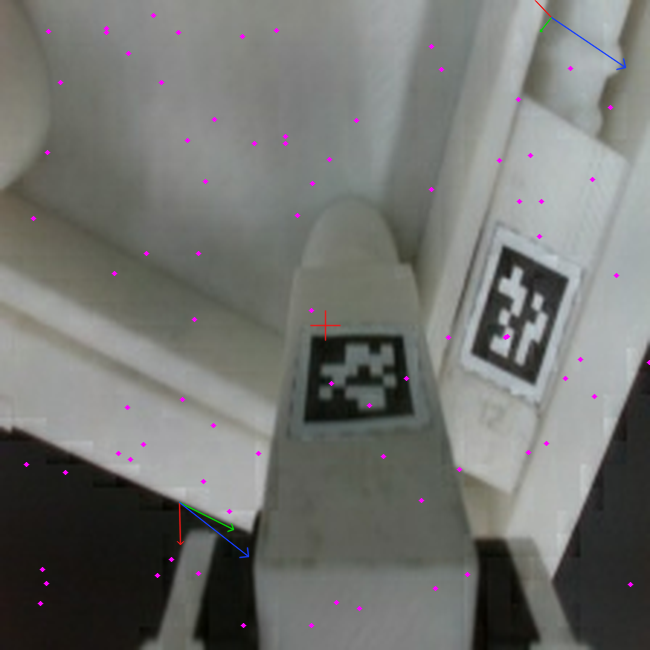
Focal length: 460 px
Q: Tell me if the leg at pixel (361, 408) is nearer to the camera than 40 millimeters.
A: no
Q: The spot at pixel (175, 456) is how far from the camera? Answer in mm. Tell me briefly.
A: Looks like 143 millimeters.
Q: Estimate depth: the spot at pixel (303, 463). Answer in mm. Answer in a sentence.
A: I'd say 72 millimeters.
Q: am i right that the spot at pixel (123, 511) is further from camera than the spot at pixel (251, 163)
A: yes
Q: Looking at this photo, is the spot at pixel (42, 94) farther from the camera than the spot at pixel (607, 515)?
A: no
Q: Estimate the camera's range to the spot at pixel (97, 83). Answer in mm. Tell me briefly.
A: Close to 140 millimeters.
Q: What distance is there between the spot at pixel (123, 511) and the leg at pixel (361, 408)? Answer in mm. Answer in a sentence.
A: That's roughly 139 millimeters.
